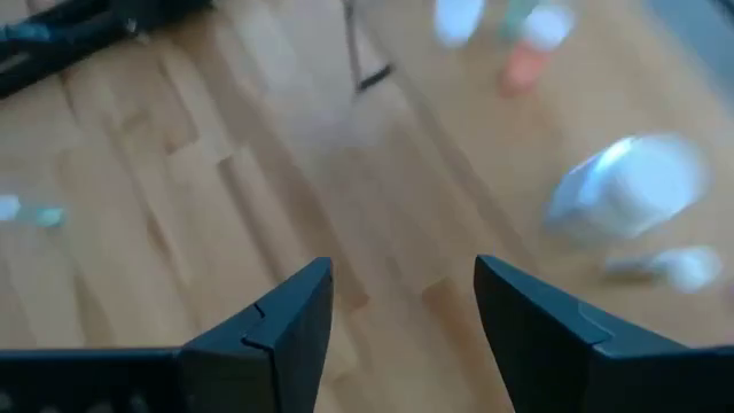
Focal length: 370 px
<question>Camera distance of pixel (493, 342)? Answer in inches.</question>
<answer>4 inches.</answer>
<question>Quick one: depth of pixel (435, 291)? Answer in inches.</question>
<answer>16 inches.</answer>
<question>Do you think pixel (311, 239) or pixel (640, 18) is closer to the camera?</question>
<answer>Pixel (640, 18).</answer>
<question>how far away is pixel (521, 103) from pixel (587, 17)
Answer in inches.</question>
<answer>4 inches.</answer>
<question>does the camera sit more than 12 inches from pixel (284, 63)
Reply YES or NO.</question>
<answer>YES.</answer>
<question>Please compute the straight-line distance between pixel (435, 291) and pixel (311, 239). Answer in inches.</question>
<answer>6 inches.</answer>
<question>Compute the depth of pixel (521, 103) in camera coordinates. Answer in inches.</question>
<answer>11 inches.</answer>
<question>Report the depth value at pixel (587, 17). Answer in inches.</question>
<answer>12 inches.</answer>
